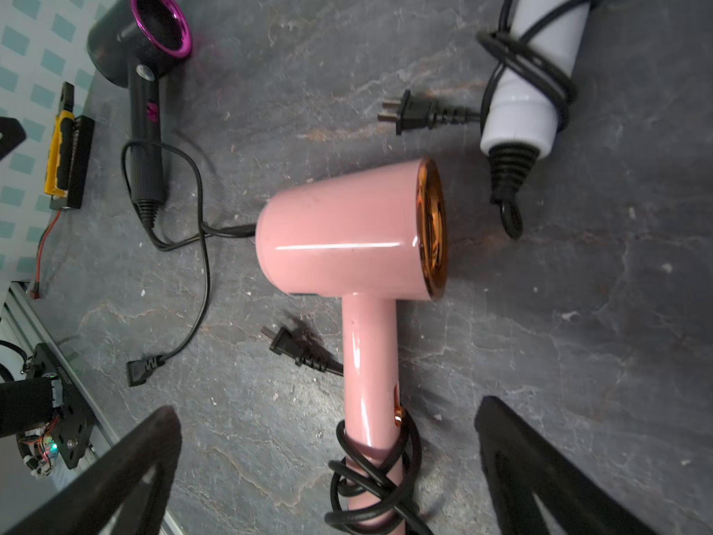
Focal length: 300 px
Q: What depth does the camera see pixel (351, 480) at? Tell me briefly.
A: Approximately 17.0cm.
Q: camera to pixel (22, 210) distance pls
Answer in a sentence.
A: I'd say 49.4cm.
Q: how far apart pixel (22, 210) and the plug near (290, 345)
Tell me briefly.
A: Estimated: 65.8cm.
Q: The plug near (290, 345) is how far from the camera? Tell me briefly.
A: Roughly 22.8cm from the viewpoint.
